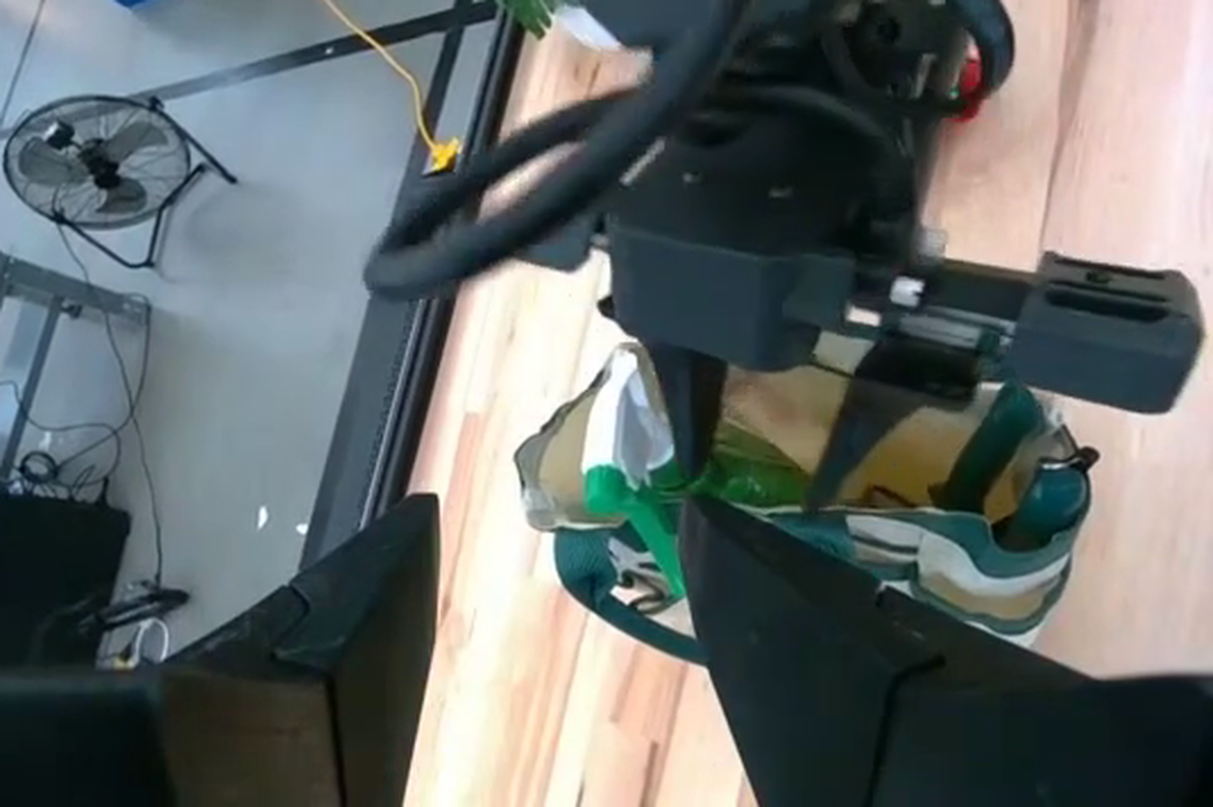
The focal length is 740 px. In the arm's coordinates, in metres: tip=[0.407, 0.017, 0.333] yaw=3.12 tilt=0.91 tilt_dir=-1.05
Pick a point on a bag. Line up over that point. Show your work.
Bag: pixel (946, 556)
Going straight down, the gripper lands at: (896, 654)
Gap right in the image ≈ 0.040 m
Gap up in the image ≈ 0.021 m
Image right, in the arm's axes = (cos(yaw), sin(yaw)) = (cos(3.12), sin(3.12)) = (-1.000, 0.022)
Image up, in the arm's axes = (-sin(yaw), cos(yaw)) = (-0.022, -1.000)
Move = gap right × image right + gap up × image up = 0.040 × (-1.000, 0.022) + 0.021 × (-0.022, -1.000) = (-0.040, -0.020) m
New position = tip + move = (0.407, 0.017) + (-0.040, -0.020) = (0.367, -0.003) m
Length of the move = √((-0.040)² + (-0.020)²) = 0.045 m
Lined up to begin with (within 0.02 m)? 0.045 ≥ 0.02, so no
